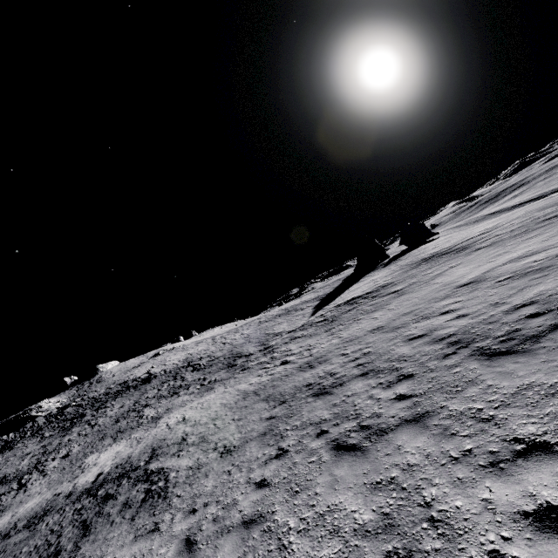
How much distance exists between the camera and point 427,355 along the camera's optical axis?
338 inches

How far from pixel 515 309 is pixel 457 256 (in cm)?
1531

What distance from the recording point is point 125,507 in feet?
33.2

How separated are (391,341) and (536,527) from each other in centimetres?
894

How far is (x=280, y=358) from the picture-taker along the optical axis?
20.5 meters

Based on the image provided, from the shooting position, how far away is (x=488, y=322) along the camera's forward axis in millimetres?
8391

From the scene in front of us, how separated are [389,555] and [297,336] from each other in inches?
855

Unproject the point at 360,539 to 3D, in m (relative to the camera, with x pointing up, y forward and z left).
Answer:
(-3.81, 4.09, -1.19)

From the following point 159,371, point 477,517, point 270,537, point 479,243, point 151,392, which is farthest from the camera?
point 159,371

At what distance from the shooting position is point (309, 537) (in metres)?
4.62

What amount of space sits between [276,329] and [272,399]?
2351 centimetres

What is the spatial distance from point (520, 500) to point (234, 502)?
19.6ft

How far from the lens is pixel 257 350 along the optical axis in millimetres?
29703

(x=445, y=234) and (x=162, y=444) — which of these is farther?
(x=445, y=234)

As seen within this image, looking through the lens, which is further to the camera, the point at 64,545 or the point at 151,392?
the point at 151,392

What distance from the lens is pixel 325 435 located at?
7.45 meters

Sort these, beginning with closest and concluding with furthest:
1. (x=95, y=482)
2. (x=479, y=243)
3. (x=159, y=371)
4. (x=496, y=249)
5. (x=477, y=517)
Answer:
(x=477, y=517)
(x=95, y=482)
(x=496, y=249)
(x=479, y=243)
(x=159, y=371)

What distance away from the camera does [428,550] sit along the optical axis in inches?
135

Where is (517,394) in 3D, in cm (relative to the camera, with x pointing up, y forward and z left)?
(-208, 503, -430)

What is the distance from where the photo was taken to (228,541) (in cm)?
563

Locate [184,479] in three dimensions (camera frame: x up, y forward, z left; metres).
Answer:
(-7.04, 9.77, 3.31)

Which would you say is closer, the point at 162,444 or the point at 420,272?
the point at 162,444

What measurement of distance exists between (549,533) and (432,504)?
1340 mm
